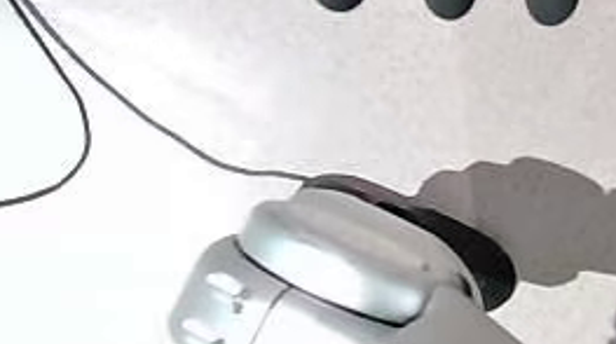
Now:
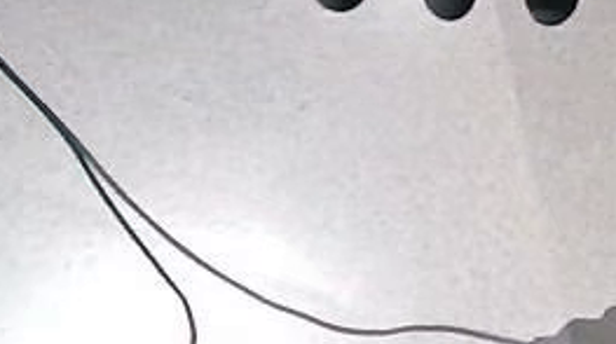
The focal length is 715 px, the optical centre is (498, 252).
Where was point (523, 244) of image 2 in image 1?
[436, 81]
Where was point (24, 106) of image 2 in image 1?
out of view
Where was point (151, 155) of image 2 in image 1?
out of view
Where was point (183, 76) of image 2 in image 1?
out of view
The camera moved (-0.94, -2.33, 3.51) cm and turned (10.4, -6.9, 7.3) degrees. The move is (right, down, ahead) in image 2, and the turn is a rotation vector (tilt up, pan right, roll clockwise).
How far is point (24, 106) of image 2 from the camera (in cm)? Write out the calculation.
In image 1: out of view, so can't triangulate
Depth ≈ 62.7 cm
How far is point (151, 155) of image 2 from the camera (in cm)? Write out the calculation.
In image 1: out of view, so can't triangulate
Depth ≈ 62.2 cm
